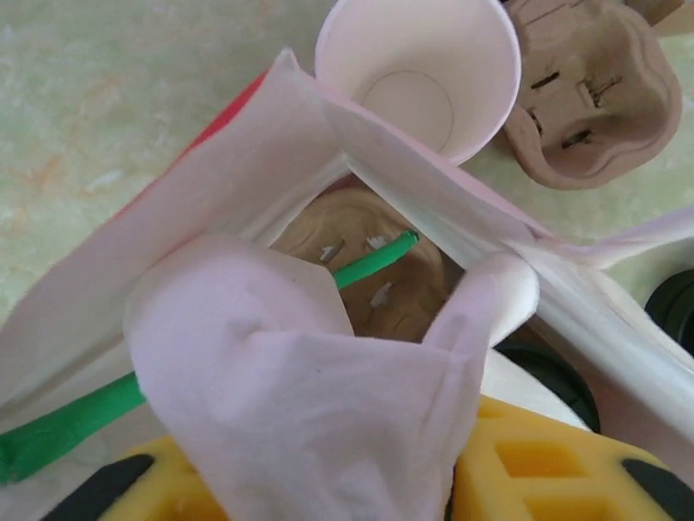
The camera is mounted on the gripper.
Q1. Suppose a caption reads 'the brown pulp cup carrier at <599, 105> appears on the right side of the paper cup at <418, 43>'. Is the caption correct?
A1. Yes

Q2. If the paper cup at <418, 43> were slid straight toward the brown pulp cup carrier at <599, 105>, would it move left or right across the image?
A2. Right

